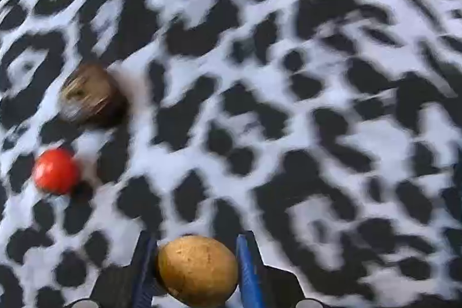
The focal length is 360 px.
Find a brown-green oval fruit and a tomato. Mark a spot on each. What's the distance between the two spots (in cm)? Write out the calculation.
Brown-green oval fruit: at (195, 266), depth ≈ 10.8 cm
Tomato: at (54, 169), depth ≈ 19.2 cm
Offset across the image ≈ 8.4 cm
Depth offset = 19.2 - 10.8 = 8.4 cm
Distance = √(offset across the image² + depth offset²) = √(8.4² + 8.4²) = 11.9 cm
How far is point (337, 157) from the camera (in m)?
0.175
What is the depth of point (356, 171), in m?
0.171
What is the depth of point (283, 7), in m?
0.206
